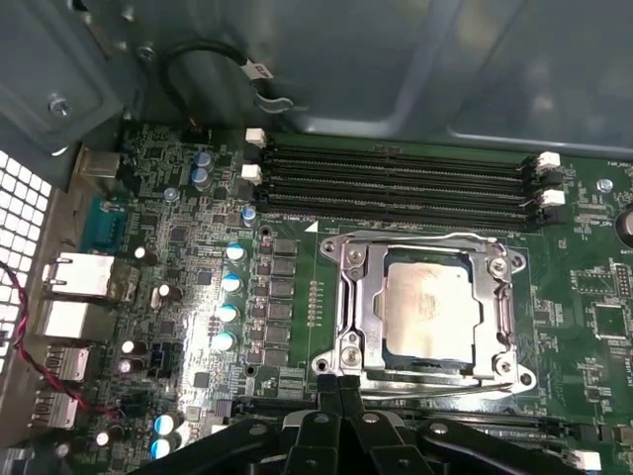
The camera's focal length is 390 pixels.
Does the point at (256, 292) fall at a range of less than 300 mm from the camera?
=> Yes.
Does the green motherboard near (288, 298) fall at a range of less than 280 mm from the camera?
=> Yes.
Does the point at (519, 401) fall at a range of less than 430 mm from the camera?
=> Yes.
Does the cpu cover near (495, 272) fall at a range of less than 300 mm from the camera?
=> Yes.
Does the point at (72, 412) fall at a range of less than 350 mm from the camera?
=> Yes.
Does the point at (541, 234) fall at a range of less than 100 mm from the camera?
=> No.
